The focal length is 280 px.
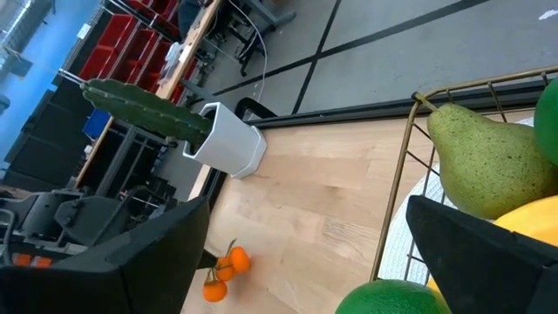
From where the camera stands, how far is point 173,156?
416.9cm

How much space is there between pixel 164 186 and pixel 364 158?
3489 mm

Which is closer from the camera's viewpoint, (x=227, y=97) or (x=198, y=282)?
(x=198, y=282)

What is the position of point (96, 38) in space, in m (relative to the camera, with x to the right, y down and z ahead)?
(-2.536, -1.652, 3.849)

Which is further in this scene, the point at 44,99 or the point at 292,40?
the point at 44,99

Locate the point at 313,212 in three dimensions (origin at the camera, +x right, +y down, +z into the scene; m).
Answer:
(0.053, 0.086, 0.449)

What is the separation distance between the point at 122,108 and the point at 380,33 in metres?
1.780

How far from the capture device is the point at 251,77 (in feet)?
10.402

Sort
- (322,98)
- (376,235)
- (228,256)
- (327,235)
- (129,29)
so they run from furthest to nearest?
(129,29) > (322,98) > (228,256) > (327,235) > (376,235)

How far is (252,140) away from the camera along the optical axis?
0.614 metres

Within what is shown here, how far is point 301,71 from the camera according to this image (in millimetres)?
2394

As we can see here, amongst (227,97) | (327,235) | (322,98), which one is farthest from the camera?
(227,97)

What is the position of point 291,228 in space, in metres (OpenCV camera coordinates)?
(0.019, 0.117, 0.471)

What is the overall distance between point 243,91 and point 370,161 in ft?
9.588

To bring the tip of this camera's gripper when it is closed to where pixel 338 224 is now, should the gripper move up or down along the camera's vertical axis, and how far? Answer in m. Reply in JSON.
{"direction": "down", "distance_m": 0.076}

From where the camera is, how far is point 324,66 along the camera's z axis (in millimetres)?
2156

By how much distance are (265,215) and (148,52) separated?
428.7 cm

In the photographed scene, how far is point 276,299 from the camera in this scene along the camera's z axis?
0.431 metres

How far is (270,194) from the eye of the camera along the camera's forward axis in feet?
1.818

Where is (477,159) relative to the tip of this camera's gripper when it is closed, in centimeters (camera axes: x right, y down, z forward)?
(12.5, -1.8, 8.3)

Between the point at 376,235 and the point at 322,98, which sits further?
the point at 322,98

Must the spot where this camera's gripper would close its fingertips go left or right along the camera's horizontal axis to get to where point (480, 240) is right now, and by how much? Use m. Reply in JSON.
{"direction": "right", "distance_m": 0.041}

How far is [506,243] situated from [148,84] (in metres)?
4.564

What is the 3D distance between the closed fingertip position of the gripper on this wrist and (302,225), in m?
0.360

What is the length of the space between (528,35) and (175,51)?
8.157ft

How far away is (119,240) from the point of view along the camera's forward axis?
0.227 ft

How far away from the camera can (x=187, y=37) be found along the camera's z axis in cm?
284.2
